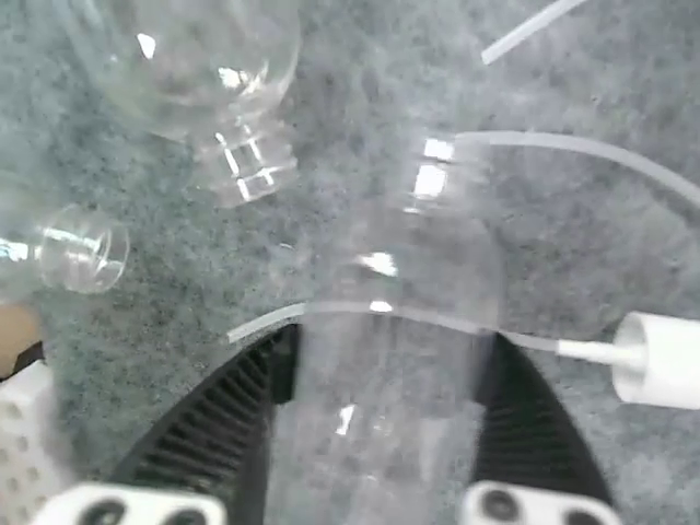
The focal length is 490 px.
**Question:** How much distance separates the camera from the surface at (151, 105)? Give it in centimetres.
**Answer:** 12.9 cm

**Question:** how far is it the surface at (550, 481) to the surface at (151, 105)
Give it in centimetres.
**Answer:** 12.5 cm

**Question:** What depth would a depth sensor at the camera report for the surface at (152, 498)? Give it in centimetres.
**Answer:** 7.4 cm

